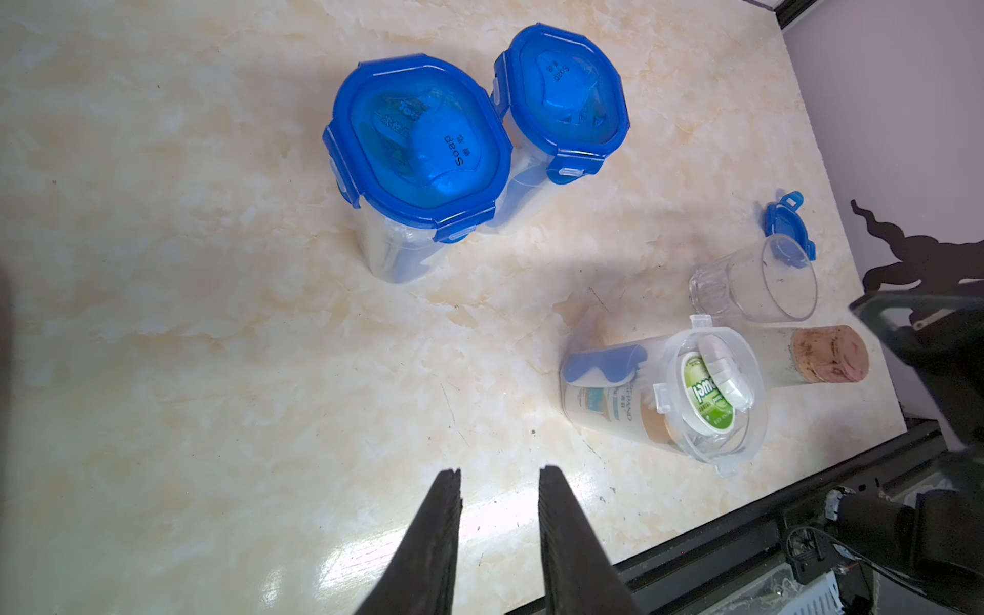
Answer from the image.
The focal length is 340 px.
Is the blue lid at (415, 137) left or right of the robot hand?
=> left
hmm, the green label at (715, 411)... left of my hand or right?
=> right
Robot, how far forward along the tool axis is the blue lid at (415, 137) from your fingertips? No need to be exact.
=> ~4 inches
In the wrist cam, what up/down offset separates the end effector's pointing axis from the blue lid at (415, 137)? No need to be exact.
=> up: 3 inches
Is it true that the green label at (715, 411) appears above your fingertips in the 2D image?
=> yes
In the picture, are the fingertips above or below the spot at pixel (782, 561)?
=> above
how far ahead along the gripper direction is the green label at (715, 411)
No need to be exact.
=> ~3 inches
